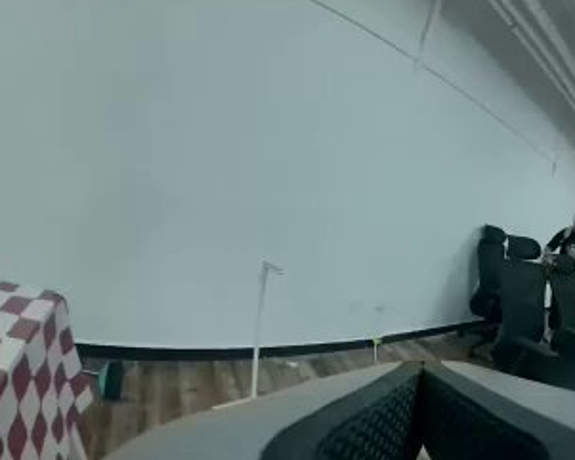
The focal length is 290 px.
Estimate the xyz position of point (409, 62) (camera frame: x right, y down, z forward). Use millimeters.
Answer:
(704, -1116, 1599)

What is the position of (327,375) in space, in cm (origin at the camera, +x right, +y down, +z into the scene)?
(19.1, 88.1, 168.0)

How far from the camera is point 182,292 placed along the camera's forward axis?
1.594 meters

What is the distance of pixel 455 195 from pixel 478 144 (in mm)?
500

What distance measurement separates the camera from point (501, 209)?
7.126ft

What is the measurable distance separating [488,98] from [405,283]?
170.7 cm

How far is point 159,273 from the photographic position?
153.9 centimetres

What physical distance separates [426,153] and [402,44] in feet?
2.498

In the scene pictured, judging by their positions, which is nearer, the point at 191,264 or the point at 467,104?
the point at 191,264

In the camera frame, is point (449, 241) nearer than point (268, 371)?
No

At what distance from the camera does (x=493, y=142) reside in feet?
6.410

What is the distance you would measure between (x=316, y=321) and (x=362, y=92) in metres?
1.455

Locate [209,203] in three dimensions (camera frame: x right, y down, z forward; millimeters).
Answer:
(-391, -129, 1533)

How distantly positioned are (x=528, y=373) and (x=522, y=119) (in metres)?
2.373

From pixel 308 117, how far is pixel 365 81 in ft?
1.395

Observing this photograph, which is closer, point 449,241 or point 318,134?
point 318,134

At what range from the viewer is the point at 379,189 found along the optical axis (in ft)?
5.811

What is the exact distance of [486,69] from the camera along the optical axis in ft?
5.774

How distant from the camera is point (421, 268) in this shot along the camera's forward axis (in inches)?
79.95

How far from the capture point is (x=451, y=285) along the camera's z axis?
2.186m

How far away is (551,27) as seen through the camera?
3.752ft
